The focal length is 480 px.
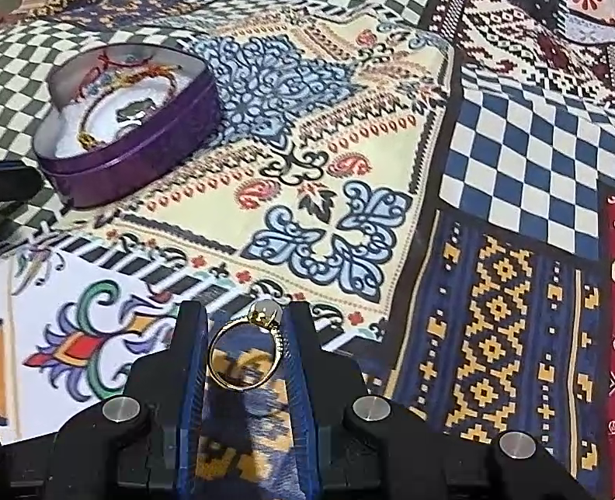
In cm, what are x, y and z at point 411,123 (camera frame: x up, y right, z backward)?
(5.6, 4.8, -20.9)

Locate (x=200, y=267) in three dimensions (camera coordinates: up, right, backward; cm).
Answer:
(-0.6, -3.7, -16.6)

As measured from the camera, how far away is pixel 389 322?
0.520 feet

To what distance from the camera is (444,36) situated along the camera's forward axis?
31.8 centimetres

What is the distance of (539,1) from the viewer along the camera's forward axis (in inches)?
17.34

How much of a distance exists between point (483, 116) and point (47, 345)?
0.695 ft

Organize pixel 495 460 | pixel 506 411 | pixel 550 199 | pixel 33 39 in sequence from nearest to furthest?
1. pixel 495 460
2. pixel 506 411
3. pixel 550 199
4. pixel 33 39

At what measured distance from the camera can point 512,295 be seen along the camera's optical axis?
0.180 meters

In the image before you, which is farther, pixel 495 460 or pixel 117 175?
pixel 117 175

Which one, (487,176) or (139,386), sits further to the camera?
(487,176)

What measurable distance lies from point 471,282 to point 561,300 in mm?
42

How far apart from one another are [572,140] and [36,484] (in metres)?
0.263

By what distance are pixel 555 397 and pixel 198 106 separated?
0.209 metres

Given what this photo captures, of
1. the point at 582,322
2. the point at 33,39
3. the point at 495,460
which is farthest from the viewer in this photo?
the point at 33,39

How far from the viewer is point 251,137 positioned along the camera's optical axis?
0.687ft

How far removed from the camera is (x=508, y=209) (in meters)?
0.201

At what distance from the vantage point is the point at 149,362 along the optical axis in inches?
3.63

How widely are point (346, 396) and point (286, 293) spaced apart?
0.077 metres

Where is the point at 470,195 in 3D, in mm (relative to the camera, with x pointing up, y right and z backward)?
(22, 72, -201)

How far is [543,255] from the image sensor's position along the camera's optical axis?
191 millimetres

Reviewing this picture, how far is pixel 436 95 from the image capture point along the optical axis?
214 millimetres

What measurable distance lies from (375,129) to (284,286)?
3.36 inches

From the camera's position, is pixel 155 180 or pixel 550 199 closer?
pixel 550 199
